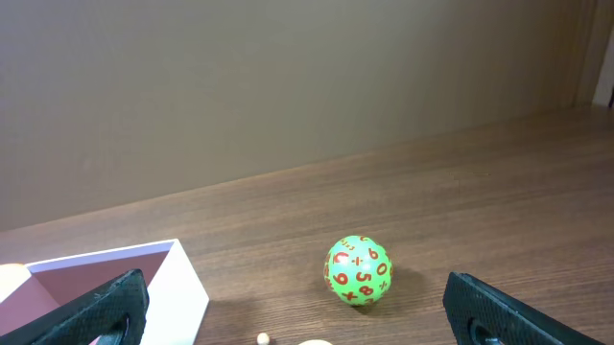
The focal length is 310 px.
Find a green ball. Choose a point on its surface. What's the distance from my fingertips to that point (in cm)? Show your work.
Where the fingertips would meet: at (303, 285), depth ≈ 9.5 cm
Green ball: at (359, 264), depth ≈ 27.7 cm
Ahead = object depth - fingertip depth = 27.7 - 9.5 = 18.2 cm
Right of the fingertips ≈ 4.9 cm
Down from the fingertips ≈ 4.8 cm
Total distance = √(ahead² + right² + down²) = √(18.2² + 4.9² + 4.8²) = 19.4 cm
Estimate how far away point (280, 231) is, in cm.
45.2
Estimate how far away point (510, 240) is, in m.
0.339
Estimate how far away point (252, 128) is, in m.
0.607
